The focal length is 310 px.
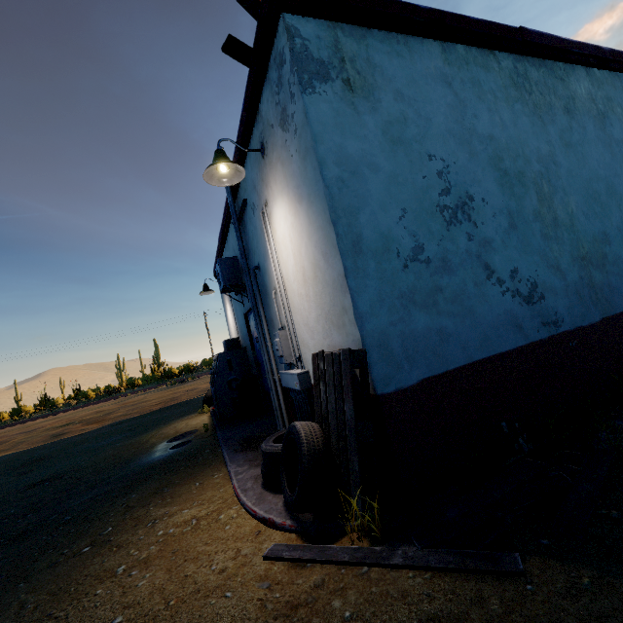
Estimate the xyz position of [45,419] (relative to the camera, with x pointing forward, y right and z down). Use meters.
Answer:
(25.77, -22.02, 8.90)

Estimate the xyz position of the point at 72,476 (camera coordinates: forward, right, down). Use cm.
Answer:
(634, -487, 336)

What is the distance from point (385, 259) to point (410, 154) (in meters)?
1.07

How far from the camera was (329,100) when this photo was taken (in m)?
2.58

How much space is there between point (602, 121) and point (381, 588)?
5.72 meters

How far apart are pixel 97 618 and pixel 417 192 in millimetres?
3854

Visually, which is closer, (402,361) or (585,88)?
(402,361)

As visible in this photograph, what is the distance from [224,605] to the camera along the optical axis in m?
1.80

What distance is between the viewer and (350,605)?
63.6 inches

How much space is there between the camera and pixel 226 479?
3.72 meters

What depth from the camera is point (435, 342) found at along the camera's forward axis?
8.40ft

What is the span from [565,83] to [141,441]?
34.4ft

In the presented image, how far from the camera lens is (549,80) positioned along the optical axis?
148 inches

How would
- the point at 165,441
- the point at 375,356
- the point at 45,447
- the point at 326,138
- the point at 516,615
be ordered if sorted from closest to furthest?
the point at 516,615
the point at 375,356
the point at 326,138
the point at 165,441
the point at 45,447

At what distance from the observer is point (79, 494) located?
16.1 feet

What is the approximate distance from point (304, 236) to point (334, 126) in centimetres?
94

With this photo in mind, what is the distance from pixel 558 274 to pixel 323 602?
3.53 m

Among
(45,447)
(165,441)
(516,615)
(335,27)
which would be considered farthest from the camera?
(45,447)

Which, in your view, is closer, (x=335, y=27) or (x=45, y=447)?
(x=335, y=27)

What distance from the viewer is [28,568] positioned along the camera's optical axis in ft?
9.90

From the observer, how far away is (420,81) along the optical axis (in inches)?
118

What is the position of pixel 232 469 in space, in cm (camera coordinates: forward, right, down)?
(383, -98, 194)
